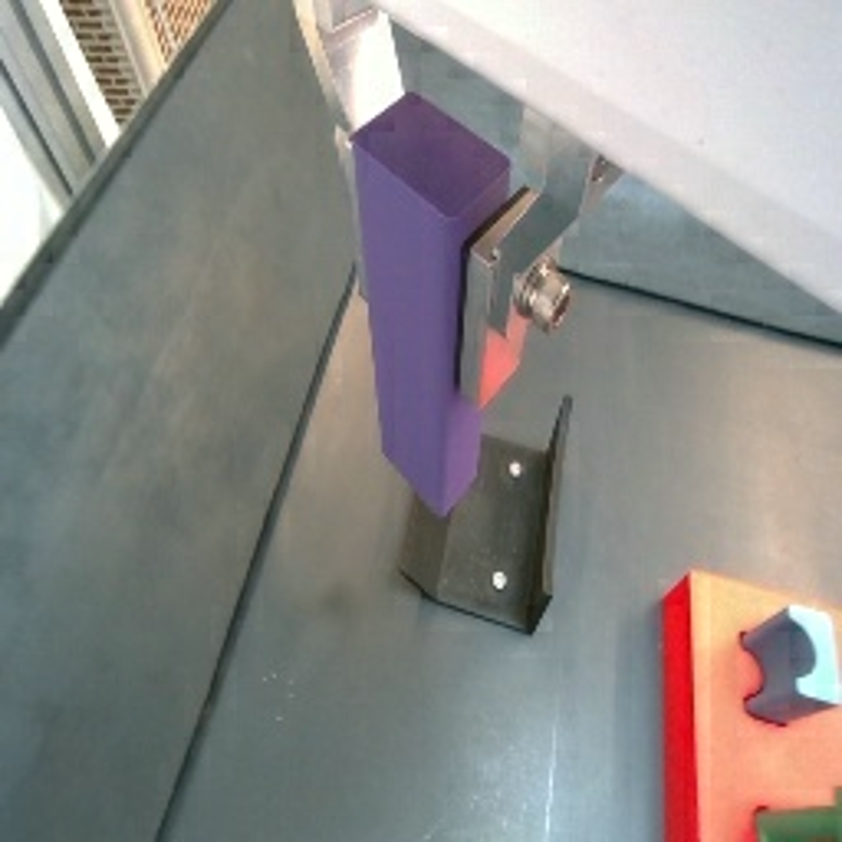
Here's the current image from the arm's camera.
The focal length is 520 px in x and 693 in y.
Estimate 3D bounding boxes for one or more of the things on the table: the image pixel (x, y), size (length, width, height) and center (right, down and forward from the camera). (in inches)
- black metal bracket: [495, 550]; [4.6, 4.1, 2.3]; [2.0, 1.9, 15.9] in

